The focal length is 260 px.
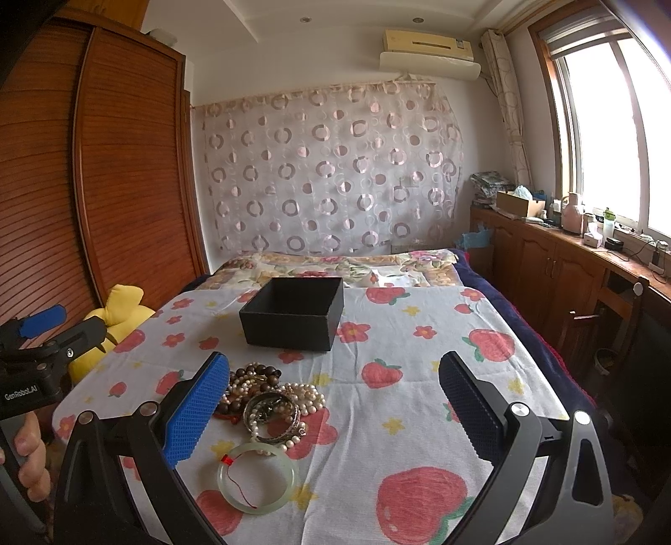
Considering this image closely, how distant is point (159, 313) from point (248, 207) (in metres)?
1.83

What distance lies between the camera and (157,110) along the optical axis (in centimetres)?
81.5

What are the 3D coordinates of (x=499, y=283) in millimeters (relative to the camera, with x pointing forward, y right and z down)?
(1603, 1194, 3)

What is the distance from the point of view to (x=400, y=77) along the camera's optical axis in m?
1.60

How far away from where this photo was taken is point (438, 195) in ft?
6.40

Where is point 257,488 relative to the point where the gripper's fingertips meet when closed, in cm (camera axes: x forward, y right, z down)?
(2.9, -6.6, 13.6)

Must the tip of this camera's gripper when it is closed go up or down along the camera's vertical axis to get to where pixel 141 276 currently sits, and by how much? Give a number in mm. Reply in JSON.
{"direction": "up", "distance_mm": 64}

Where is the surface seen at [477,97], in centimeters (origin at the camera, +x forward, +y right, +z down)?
(157.7, 127.0, -164.6)

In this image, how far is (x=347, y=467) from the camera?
0.18 meters

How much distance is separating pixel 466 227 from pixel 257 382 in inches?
88.74

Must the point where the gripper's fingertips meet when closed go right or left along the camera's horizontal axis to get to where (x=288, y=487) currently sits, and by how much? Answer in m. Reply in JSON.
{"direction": "left", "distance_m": 0.038}

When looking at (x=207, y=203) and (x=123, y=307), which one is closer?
(x=123, y=307)

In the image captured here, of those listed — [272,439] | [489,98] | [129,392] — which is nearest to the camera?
[272,439]

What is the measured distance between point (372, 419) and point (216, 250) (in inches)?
93.32

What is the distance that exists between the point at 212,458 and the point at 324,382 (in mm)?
153

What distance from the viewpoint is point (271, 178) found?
199.8 centimetres

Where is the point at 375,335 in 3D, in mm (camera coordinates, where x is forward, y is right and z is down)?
(361, 59, 75)

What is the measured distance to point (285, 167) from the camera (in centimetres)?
196.0

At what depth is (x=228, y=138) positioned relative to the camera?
1.85m

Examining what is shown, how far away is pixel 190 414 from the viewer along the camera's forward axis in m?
0.07

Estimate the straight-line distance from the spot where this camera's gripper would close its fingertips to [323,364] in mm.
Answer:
193

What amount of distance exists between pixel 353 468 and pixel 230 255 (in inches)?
92.57

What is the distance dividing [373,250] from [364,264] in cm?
85.3

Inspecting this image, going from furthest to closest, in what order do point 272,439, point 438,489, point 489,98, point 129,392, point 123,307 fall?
point 489,98 → point 123,307 → point 129,392 → point 272,439 → point 438,489

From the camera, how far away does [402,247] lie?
2.17 metres

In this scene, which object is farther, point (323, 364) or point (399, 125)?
point (399, 125)

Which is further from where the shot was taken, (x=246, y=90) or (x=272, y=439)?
(x=246, y=90)
